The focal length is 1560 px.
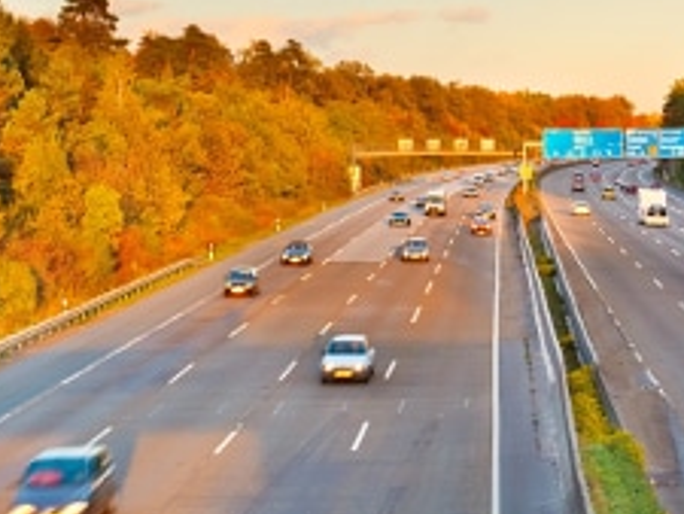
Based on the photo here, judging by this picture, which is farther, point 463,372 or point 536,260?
point 536,260

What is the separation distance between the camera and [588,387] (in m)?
36.8

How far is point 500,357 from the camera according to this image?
153 feet

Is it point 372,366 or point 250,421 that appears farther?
point 372,366

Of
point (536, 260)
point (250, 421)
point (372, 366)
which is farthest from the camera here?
point (536, 260)

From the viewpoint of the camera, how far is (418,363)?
45.8 m

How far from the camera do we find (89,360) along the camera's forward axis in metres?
48.6

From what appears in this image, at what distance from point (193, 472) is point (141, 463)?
1616mm

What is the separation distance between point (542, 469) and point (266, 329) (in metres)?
26.1

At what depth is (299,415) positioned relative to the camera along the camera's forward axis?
123 feet

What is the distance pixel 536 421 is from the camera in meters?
35.7

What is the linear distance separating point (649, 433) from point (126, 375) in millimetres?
17472

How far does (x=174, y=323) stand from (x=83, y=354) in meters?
8.05

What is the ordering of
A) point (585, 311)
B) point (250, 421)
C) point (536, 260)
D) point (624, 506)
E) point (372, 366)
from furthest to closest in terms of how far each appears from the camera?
point (536, 260) → point (585, 311) → point (372, 366) → point (250, 421) → point (624, 506)

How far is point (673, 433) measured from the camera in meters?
33.0

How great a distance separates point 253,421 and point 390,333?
17231 millimetres

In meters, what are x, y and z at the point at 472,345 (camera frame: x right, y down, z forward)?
(4.17, 2.81, 49.51)

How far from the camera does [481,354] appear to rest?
47306 mm

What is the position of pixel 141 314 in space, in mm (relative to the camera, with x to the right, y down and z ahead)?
(-7615, 2201, 61178)

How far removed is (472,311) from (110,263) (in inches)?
1110

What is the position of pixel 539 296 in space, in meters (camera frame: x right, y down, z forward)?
(7.31, 1.47, 57.24)

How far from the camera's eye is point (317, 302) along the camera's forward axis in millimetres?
64032

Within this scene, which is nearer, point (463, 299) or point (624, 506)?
point (624, 506)
